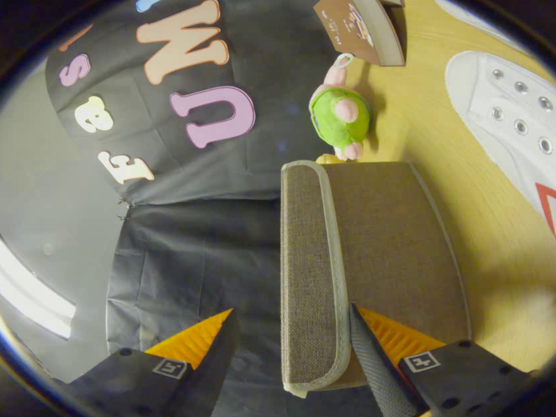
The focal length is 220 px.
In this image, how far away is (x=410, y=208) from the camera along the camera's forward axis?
19.5 centimetres

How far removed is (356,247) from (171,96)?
874mm

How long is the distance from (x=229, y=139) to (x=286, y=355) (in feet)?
2.904

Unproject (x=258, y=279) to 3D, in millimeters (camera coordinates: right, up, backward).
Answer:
(-84, -332, -849)

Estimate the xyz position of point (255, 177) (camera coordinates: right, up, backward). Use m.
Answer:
(-0.107, 0.167, -1.025)

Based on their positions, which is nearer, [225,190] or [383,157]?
[383,157]

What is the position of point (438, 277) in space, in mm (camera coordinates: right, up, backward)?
(142, -68, -146)

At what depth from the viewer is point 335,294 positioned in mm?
139

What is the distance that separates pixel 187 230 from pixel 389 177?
102.3 centimetres

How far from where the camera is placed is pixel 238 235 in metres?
0.989

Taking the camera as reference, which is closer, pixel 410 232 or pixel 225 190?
pixel 410 232

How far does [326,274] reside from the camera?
15.0 centimetres

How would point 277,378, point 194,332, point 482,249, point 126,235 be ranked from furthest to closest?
point 126,235 > point 277,378 > point 482,249 > point 194,332

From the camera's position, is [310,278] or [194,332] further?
[310,278]

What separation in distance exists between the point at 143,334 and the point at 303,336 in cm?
108.1

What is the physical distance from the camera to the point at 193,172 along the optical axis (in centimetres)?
102.3

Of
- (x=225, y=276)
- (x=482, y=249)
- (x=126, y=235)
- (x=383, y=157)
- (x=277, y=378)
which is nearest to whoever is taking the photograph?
(x=482, y=249)

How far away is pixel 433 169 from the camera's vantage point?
0.673 ft

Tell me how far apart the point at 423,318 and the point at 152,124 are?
42.24 inches

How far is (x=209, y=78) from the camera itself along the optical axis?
0.605 metres

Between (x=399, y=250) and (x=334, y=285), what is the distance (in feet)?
0.243

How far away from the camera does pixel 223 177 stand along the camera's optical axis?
103.9cm

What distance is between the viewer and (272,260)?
0.892 meters
